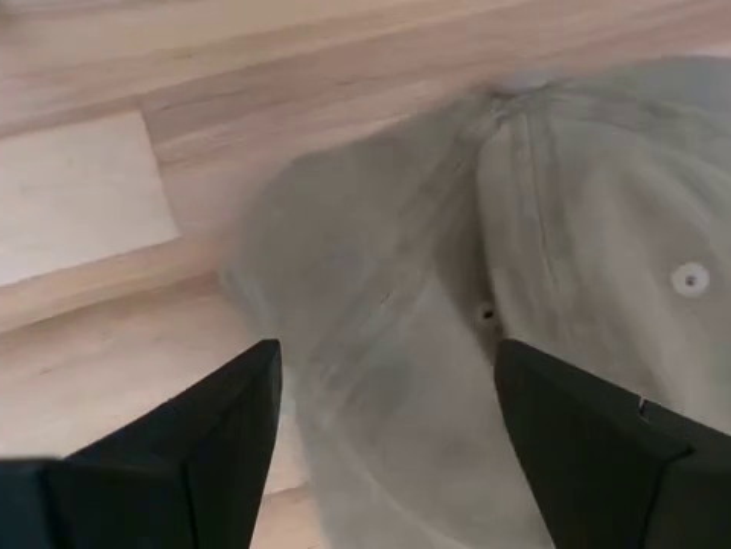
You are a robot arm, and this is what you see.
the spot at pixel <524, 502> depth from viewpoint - 12 cm
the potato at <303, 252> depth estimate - Not in the image
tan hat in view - Yes
